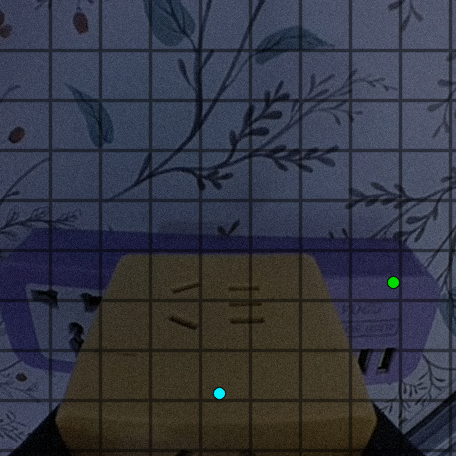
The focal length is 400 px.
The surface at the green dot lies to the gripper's right.
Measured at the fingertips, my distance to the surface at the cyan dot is 3.6 cm.
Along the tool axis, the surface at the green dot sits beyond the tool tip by 3.5 cm.
